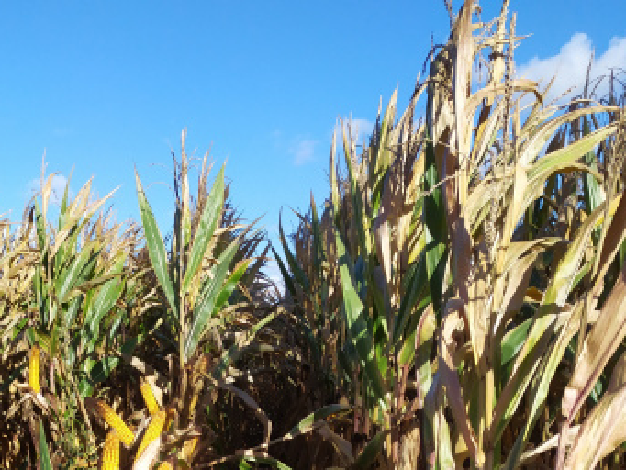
Estimate depth: the green corn leaf at (x=360, y=333).
a: 9.6ft b: 6.3ft
Answer: a
